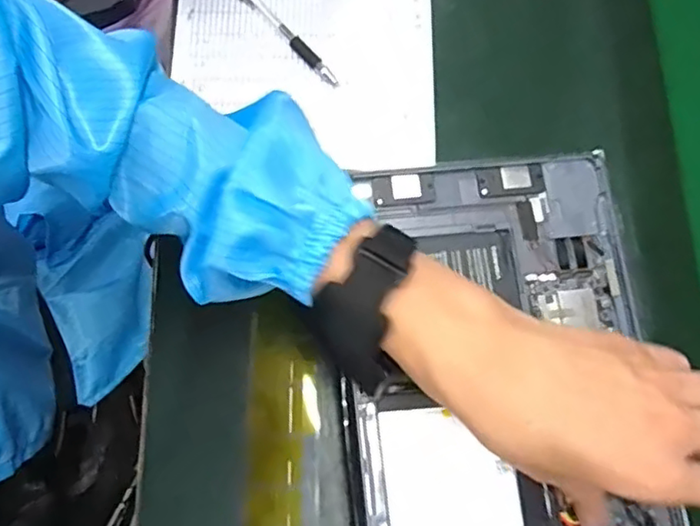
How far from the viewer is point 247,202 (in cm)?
26.0

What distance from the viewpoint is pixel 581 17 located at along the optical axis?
523 mm

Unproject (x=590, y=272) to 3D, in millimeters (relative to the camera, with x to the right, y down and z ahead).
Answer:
(141, 4, 376)

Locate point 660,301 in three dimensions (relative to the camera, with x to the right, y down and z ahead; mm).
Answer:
(209, 24, 437)

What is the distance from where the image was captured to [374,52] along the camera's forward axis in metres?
0.489

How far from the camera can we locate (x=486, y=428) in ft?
0.903

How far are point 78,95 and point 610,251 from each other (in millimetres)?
307

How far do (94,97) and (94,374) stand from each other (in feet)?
0.945

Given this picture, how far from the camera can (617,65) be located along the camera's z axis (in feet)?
1.679

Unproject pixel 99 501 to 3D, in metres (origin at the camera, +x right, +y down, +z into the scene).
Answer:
(-0.203, 0.191, 0.492)

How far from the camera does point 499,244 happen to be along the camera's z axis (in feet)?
1.234

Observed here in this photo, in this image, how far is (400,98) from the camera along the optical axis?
481 mm

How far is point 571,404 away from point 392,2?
0.363m

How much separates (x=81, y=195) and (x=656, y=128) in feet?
1.409

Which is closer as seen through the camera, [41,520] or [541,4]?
[41,520]

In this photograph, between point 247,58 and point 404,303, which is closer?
point 404,303

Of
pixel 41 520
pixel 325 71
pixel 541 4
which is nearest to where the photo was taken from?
pixel 41 520

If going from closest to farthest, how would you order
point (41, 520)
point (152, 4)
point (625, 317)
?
1. point (625, 317)
2. point (41, 520)
3. point (152, 4)

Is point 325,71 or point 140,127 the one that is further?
point 325,71

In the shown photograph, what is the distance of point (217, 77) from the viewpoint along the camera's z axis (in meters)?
0.482

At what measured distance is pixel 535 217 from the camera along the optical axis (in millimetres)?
380

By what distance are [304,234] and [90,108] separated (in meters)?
0.112

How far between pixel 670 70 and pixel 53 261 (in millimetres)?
690
